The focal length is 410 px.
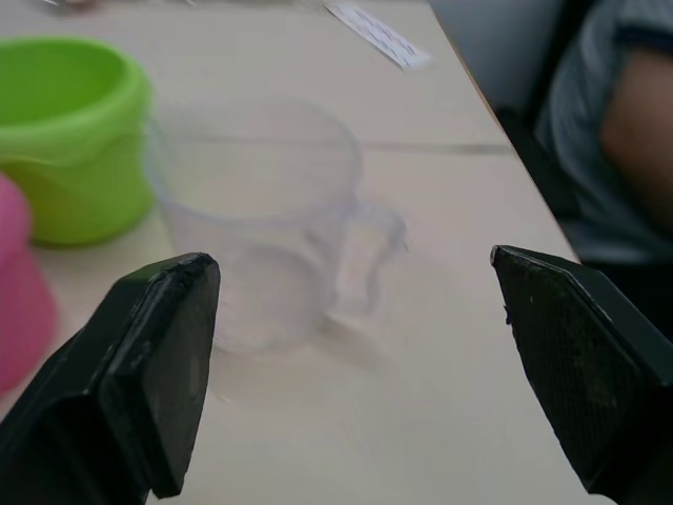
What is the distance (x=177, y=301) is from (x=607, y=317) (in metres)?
0.069

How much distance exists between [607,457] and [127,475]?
0.232ft

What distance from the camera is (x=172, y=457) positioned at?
0.213ft

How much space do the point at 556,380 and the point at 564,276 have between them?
1.9 cm

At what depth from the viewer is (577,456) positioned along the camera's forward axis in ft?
0.223

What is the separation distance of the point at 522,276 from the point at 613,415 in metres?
0.032

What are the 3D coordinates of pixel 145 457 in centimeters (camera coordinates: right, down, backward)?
(-2.9, 3.1, -6.1)

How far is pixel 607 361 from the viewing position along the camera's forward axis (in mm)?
61

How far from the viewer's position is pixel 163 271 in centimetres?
7.6

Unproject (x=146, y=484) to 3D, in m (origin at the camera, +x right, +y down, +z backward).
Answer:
(-0.029, 0.036, -0.063)

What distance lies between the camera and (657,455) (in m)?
0.055

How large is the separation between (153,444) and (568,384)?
6.8 centimetres

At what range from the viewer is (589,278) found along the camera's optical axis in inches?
2.80

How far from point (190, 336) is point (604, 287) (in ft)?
0.237

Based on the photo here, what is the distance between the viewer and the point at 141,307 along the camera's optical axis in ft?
0.211

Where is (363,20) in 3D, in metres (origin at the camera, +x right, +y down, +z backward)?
(0.034, -0.289, -0.518)

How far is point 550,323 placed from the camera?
0.246 ft

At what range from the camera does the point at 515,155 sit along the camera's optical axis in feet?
1.146
